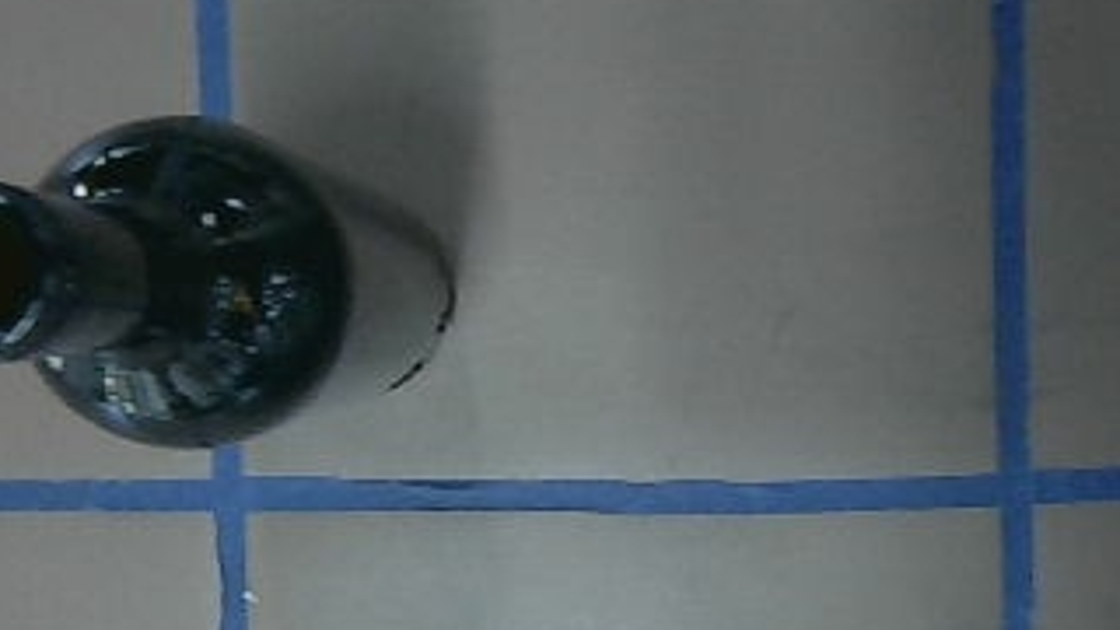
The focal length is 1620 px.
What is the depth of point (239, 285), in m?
0.33
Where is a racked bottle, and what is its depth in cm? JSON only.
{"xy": [190, 281], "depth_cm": 30.9}
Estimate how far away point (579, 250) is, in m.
0.49
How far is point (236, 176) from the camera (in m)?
0.34
